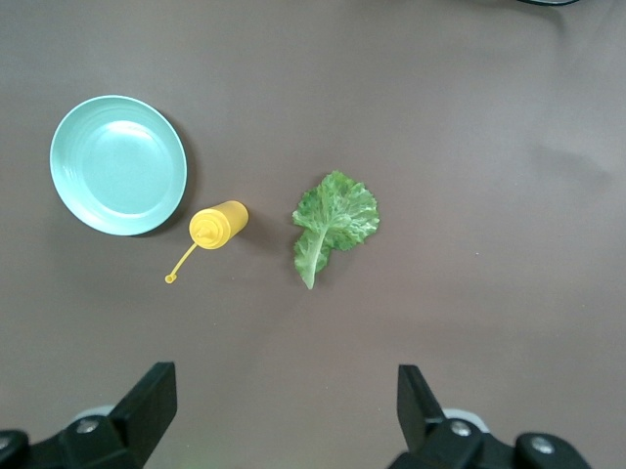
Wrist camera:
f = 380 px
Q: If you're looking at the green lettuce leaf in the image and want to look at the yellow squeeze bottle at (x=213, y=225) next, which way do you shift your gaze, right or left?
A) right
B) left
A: B
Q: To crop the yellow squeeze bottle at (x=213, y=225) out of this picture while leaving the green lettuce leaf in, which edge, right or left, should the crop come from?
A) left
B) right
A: A
